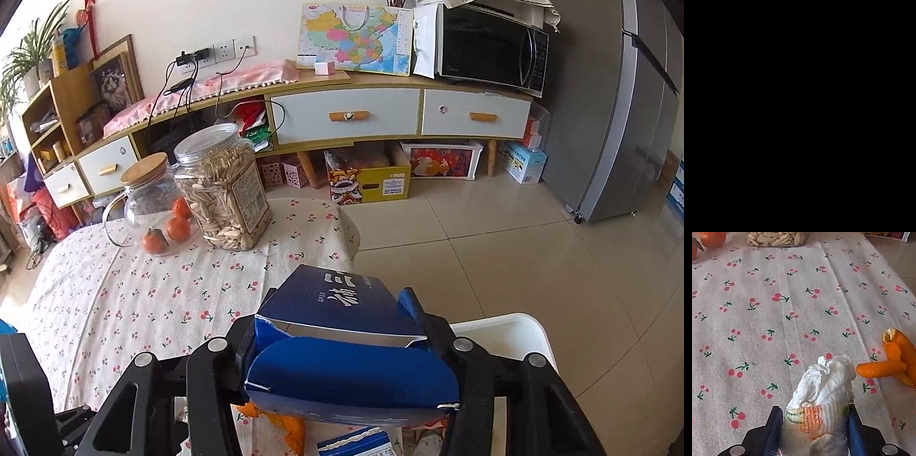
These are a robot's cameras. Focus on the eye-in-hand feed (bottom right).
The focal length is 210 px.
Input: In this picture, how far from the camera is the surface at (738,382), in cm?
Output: Its depth is about 16.6cm.
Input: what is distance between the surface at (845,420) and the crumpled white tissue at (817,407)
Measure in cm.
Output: Somewhere around 1.7cm.
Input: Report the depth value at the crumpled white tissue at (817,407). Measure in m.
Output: About 0.103m from the camera.
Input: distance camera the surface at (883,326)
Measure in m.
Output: 0.204m, roughly.
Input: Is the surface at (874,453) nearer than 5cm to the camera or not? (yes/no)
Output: no
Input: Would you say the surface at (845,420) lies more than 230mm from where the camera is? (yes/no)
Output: no
